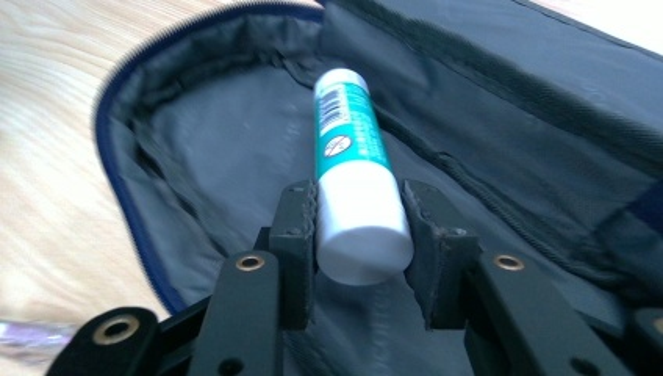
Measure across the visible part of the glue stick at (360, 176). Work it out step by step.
True size ≈ 2.2 cm
Edge pixels: (318, 177), (393, 176)
Size in pixels = √((393 - 318)² + (177 - 176)²) = 75 px
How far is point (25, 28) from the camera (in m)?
0.279
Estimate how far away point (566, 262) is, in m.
0.115
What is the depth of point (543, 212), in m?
0.117
